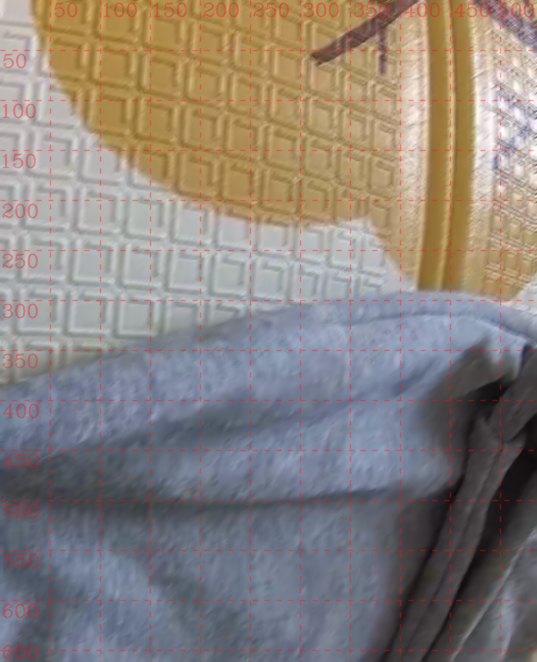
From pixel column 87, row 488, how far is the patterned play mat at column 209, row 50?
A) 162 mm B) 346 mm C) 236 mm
A
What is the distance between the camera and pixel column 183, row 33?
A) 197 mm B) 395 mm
A
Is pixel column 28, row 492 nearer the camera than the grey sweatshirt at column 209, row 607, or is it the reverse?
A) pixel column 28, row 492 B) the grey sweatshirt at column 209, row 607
A
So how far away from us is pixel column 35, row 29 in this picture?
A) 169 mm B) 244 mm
A
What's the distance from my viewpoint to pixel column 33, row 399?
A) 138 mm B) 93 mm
A
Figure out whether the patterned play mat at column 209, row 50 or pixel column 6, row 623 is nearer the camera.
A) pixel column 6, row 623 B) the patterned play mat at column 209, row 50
A
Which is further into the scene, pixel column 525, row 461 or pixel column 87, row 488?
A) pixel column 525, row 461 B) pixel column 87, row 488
A
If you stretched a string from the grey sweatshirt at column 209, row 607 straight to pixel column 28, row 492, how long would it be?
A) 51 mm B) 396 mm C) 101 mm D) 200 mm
C
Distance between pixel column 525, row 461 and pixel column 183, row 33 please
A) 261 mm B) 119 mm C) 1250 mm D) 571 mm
A
